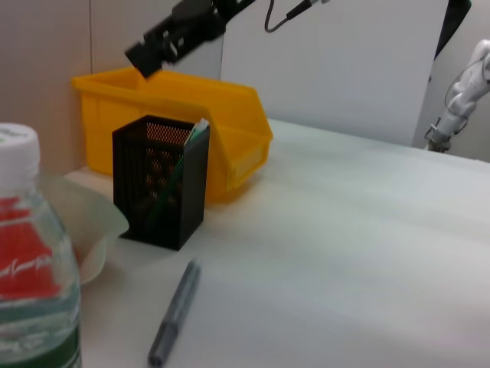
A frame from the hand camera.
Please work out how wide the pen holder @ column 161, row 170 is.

0.096 m

